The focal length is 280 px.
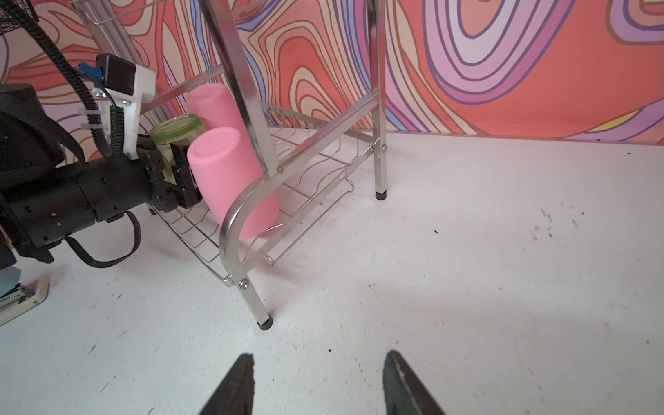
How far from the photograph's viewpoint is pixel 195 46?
23.13 inches

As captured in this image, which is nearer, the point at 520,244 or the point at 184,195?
the point at 184,195

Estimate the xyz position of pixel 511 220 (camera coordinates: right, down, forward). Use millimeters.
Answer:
(220, 16, 354)

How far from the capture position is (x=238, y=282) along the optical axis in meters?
0.24

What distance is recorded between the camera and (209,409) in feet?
0.22

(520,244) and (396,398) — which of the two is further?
(520,244)

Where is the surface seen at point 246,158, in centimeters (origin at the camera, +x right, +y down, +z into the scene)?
(-9.0, -4.7, 27.8)

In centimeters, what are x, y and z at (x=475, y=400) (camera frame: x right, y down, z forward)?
(11.9, 15.1, 23.6)

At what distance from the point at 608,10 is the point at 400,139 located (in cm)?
28.4

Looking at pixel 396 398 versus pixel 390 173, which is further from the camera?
pixel 390 173

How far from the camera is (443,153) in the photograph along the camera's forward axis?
0.46m

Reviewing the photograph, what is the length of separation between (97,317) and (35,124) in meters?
0.25

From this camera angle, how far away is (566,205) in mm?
360

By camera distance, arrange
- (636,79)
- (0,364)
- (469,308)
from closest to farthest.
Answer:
(469,308) → (0,364) → (636,79)

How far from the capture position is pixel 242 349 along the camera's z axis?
287 millimetres

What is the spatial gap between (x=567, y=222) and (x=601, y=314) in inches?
4.22

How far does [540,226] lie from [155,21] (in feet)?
2.59

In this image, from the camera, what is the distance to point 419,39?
450 mm

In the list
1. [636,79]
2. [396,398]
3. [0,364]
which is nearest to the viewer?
[396,398]

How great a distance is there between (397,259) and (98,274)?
0.43 meters

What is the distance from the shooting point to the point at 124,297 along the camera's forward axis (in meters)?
0.35

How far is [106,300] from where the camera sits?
0.35m

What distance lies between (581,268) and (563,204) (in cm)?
8.9
